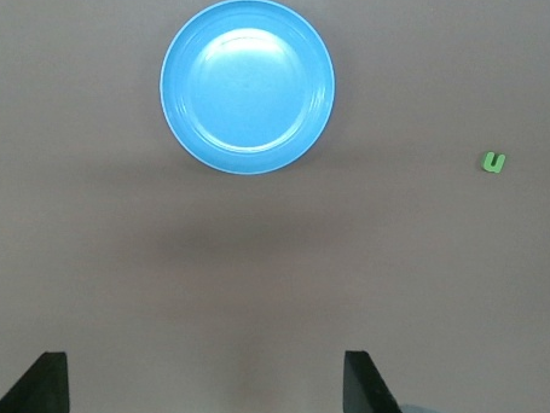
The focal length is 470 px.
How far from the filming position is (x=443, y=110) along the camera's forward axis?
0.57 metres

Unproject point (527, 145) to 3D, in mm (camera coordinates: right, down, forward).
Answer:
(307, -75, 593)

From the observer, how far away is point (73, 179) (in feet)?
1.83

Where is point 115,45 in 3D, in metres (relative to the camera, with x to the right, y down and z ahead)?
(-0.183, -0.185, 0.516)

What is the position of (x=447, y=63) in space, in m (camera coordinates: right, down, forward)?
(0.201, -0.167, 0.554)

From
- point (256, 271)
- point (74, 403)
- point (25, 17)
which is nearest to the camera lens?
point (25, 17)

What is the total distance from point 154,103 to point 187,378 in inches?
15.05

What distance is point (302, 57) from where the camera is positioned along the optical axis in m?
0.53

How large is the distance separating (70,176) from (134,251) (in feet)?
0.41

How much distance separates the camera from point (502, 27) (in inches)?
21.51

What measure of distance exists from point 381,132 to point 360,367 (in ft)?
1.53

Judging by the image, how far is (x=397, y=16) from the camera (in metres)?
0.53

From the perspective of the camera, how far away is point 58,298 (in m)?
0.60

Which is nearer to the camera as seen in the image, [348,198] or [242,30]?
[242,30]

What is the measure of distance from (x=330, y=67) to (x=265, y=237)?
223 mm

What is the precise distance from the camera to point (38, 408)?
12.5 centimetres

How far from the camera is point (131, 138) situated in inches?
21.65

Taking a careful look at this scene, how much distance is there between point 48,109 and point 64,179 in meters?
0.09

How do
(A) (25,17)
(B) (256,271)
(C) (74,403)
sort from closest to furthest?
1. (A) (25,17)
2. (B) (256,271)
3. (C) (74,403)

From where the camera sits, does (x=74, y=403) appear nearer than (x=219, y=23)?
No

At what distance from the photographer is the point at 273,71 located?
53.5 centimetres

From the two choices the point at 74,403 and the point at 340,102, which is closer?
the point at 340,102

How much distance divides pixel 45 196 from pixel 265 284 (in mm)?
302
